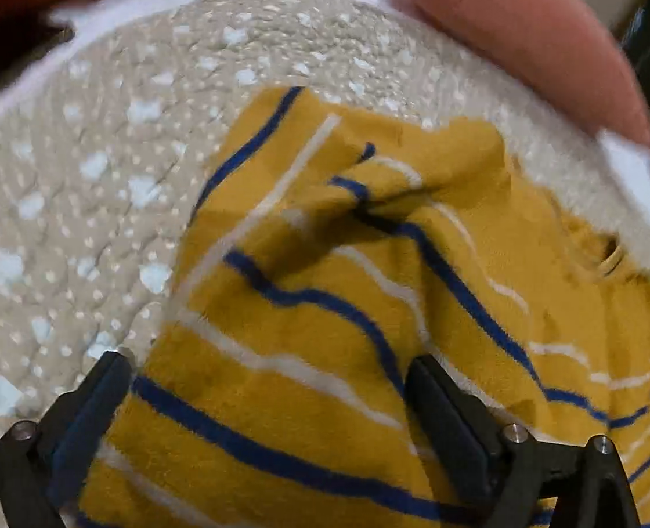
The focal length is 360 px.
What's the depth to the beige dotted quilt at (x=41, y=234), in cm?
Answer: Roughly 9.7 cm.
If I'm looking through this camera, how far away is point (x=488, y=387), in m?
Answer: Roughly 0.107 m.
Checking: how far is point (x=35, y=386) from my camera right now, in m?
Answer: Roughly 0.076 m.
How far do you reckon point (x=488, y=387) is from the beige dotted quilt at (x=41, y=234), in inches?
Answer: Roughly 6.5 in.
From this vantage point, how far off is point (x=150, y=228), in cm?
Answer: Roughly 11.6 cm.
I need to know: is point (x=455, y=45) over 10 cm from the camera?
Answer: Yes.
